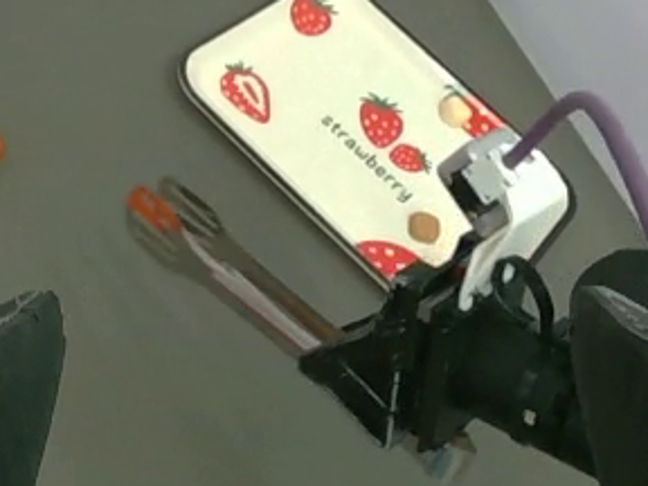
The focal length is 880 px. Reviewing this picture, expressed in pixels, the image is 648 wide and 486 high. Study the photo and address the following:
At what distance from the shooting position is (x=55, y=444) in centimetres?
57.2

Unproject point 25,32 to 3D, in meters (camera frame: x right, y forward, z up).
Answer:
(-0.251, 0.725, 0.177)

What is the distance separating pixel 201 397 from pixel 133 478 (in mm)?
75

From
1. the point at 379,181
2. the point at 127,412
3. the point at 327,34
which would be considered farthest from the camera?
the point at 327,34

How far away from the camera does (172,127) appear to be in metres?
0.737

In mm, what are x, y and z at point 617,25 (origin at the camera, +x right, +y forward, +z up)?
(319, 949, 237)

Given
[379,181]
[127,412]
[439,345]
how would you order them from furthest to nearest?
[379,181] → [127,412] → [439,345]

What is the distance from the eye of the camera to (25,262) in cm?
62.5

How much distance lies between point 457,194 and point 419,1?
619mm

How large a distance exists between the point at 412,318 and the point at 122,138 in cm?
38.1

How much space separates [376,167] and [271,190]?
114mm

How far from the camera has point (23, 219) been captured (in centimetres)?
64.1

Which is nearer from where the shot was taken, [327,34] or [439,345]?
[439,345]

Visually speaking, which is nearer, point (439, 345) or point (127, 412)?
point (439, 345)

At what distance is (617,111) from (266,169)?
1.463ft

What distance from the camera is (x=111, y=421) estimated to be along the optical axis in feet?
1.949

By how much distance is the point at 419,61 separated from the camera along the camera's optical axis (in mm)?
898

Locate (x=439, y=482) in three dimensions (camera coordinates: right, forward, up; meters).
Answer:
(0.087, 0.671, -0.179)

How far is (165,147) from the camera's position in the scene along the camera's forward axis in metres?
0.723

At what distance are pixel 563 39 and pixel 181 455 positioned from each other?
2.211 feet

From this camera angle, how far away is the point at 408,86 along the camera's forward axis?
87.5cm

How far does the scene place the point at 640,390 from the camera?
11.9cm
